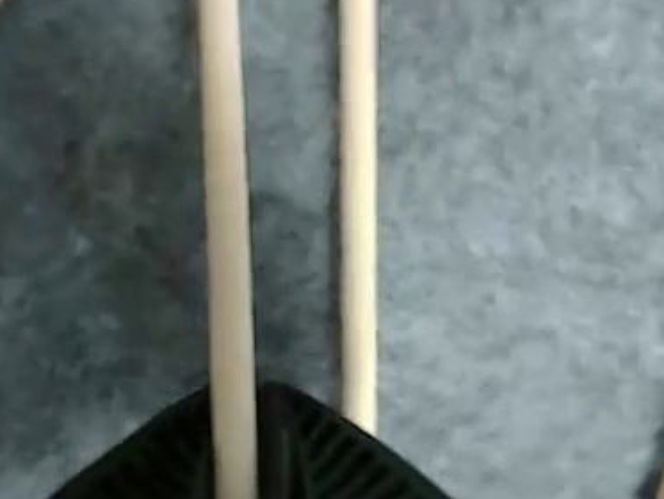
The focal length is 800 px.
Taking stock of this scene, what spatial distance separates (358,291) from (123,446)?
4.2 centimetres

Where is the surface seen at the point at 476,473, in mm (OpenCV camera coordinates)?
(23, 36, 130)

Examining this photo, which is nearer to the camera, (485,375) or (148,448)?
(148,448)

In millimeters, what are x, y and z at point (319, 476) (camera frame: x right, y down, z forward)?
(-2, 29, 103)

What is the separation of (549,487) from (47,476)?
0.08 metres

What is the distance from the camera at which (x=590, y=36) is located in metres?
0.13

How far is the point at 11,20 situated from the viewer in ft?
0.37

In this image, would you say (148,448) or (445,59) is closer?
(148,448)

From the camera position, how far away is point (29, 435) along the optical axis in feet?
0.38

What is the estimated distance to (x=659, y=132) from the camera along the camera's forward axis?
0.443ft

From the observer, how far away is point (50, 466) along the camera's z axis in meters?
0.12

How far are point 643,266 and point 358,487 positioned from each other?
65mm

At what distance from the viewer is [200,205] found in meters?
0.12

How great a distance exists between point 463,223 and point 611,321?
0.03 meters

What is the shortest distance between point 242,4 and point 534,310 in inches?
2.63

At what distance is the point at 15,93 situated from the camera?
0.371ft

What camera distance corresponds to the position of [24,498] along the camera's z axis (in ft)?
0.38

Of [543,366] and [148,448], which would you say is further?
[543,366]

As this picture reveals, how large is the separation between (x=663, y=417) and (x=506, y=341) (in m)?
0.03

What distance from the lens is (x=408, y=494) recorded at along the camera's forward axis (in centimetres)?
9.9

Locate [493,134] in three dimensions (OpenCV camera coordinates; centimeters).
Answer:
(2.6, -1.8, 12.9)
